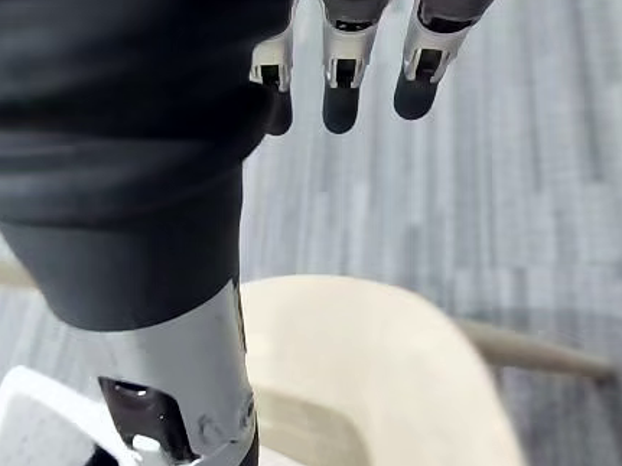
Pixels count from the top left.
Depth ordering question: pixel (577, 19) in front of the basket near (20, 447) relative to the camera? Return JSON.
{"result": false}
